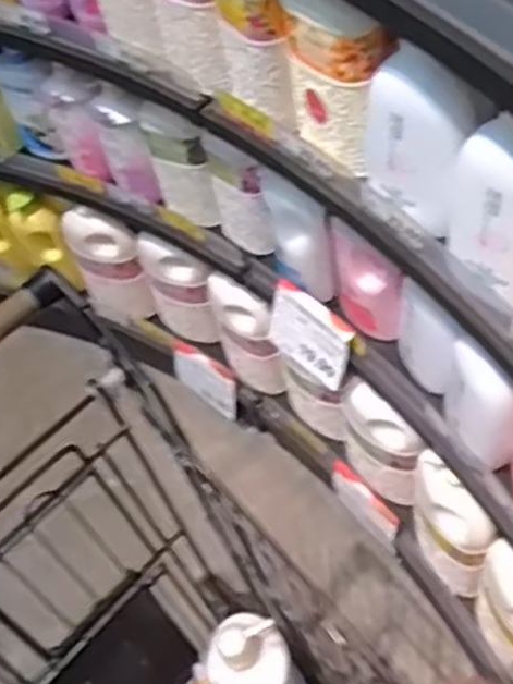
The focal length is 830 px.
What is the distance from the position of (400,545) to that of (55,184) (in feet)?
2.724

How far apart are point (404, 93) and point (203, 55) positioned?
1.102 feet

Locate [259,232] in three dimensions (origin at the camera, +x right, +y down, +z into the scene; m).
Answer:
(0.005, -0.167, 1.260)

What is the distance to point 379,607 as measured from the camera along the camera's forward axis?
1.476m

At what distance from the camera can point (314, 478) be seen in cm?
156.2

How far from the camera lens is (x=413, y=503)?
129.8 cm

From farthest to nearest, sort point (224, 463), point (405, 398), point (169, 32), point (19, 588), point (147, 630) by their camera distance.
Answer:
point (224, 463)
point (405, 398)
point (169, 32)
point (147, 630)
point (19, 588)

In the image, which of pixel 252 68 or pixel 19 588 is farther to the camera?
pixel 252 68

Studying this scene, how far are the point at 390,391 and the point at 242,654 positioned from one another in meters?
0.451

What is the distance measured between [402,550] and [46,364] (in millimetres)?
890

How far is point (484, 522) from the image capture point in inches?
43.81

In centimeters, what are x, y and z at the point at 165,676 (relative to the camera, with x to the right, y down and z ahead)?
(-8.6, 32.7, 89.9)

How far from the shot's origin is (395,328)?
1.130 meters

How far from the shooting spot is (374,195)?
33.40 inches

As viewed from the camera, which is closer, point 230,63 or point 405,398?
point 230,63

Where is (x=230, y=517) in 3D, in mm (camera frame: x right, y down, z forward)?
(-20, 150, 759)

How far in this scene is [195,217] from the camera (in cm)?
133.2

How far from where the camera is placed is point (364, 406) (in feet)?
4.043

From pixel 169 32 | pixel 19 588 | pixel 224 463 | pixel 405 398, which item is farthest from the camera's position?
pixel 224 463

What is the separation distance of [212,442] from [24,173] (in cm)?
60.1

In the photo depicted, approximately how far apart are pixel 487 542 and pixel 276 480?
505 mm

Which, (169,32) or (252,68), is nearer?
(252,68)

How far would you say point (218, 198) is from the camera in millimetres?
1236
